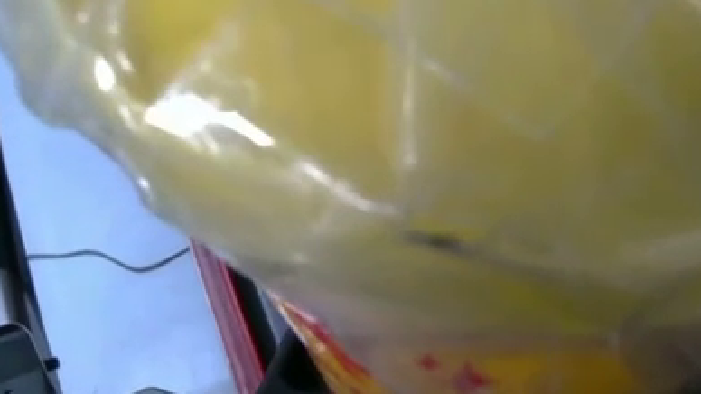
Question: Estimate how far from the lens the spot at pixel 37,355 is. I need it in inches.
Answer: 18.1

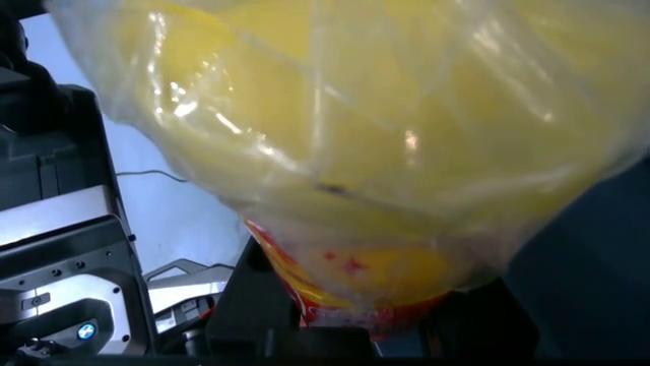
Question: Estimate how far from the lens the spot at pixel 114,191 is. I need it in inches.
Answer: 17.7

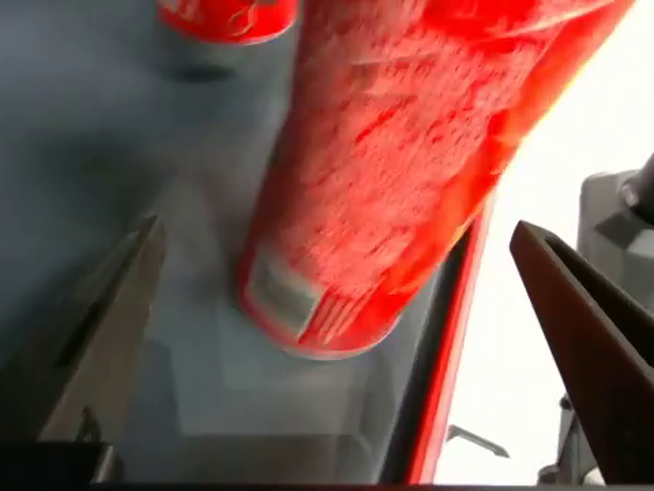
Question: Estimate how far from the lens the spot at pixel 435,308 is. I need it in inches.
Answer: 7.3

